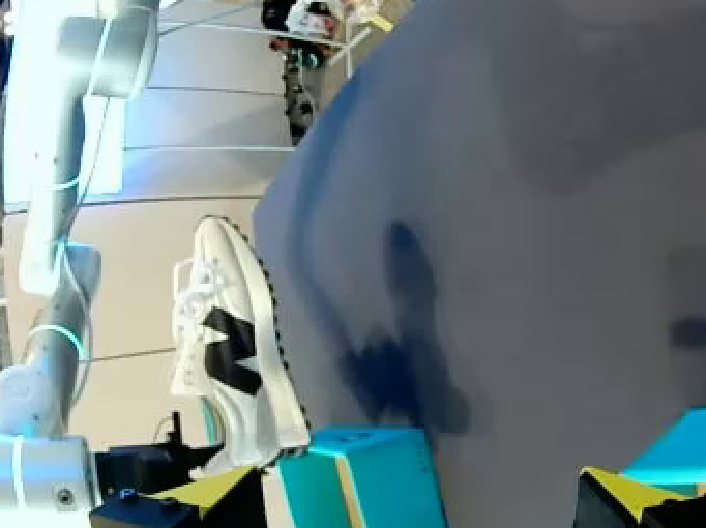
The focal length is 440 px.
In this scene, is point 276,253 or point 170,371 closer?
point 276,253

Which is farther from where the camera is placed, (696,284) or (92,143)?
(92,143)

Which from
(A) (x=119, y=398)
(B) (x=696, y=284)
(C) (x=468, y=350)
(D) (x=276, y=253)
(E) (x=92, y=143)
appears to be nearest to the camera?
(B) (x=696, y=284)

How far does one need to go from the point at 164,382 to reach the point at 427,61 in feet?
7.125

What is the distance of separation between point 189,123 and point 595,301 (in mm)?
2691

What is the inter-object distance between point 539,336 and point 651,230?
6.89 inches

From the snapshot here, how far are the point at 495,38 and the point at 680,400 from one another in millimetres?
461

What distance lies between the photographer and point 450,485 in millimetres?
583

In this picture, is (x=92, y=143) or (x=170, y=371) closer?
(x=92, y=143)

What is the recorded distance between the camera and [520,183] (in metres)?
0.463

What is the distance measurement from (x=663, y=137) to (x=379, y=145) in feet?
1.537

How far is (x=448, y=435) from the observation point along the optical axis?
587 mm

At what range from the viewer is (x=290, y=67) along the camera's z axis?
291.1cm

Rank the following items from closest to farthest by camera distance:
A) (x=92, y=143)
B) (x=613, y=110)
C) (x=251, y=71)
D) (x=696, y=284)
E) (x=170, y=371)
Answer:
(x=696, y=284)
(x=613, y=110)
(x=92, y=143)
(x=170, y=371)
(x=251, y=71)

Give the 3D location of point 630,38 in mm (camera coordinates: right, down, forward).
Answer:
(257, -233, 324)

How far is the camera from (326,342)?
0.918m

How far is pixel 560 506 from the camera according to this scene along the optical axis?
0.409 m

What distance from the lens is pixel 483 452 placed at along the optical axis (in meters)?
0.523

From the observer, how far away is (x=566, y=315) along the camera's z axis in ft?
1.361

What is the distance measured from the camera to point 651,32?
303 mm

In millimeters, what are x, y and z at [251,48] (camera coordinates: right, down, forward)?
(-789, -1585, 2902)

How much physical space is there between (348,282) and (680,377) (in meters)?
0.603

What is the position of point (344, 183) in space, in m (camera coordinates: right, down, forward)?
(-0.018, -0.152, 0.819)
